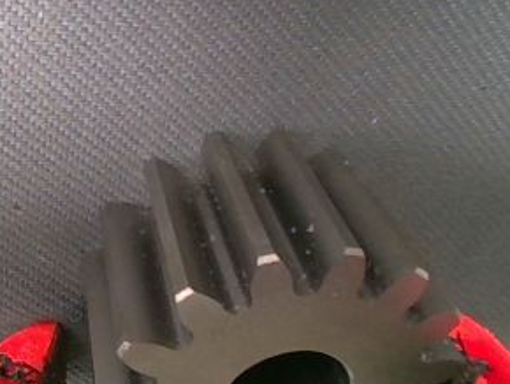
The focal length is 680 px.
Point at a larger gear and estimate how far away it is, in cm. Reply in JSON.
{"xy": [292, 333], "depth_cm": 7.1}
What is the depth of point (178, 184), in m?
0.087
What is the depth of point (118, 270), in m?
0.077
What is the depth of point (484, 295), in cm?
11.3
